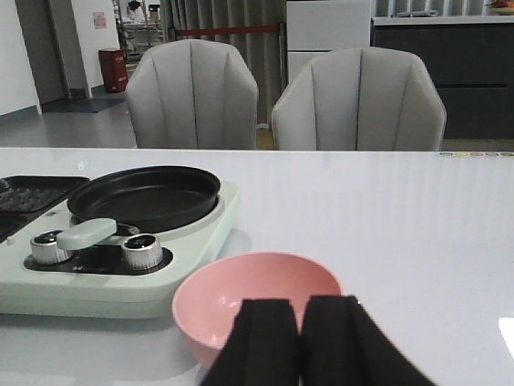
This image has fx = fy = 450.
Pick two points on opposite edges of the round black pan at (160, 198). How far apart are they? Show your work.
Actual size ≈ 16.1 cm
Edges: (67, 201), (217, 198)
Apparent size = sqrt((217 - 67)^2 + (201 - 198)^2) = 150 px
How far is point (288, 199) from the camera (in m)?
0.677
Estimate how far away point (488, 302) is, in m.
0.432
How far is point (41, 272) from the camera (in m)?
0.389
